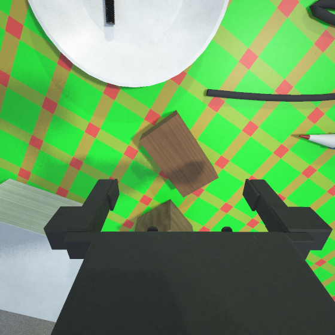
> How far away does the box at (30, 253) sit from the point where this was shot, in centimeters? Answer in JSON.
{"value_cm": 21.2}
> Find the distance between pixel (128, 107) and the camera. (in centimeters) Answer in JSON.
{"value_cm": 20.7}
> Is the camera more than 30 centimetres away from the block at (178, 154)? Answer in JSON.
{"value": false}
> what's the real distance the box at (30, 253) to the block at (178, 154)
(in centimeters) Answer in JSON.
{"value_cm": 19.6}
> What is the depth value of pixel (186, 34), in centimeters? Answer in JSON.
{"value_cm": 16.8}
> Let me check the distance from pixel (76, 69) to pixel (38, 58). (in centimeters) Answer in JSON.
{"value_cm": 3.6}
